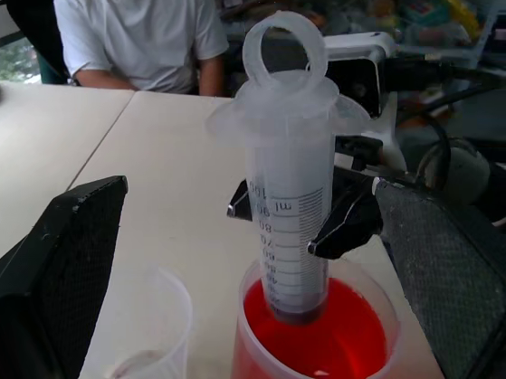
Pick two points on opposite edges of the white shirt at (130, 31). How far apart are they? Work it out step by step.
Actual size ~ 40.7 cm
Opposite edges: (63, 50), (215, 7)
Apparent size = sqrt((215 - 63)**2 + (50 - 7)**2) = 158 px
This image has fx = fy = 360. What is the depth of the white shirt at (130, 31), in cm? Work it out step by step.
Distance = focal length * actual size / apparent size = 360 * 40.7 / 158 = 92.7 cm
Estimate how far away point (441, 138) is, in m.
0.265
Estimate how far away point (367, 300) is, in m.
0.212
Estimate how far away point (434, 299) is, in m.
0.071
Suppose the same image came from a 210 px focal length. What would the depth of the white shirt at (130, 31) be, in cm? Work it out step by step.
Distance = focal length * actual size / apparent size = 210 * 40.7 / 158 = 54.1 cm
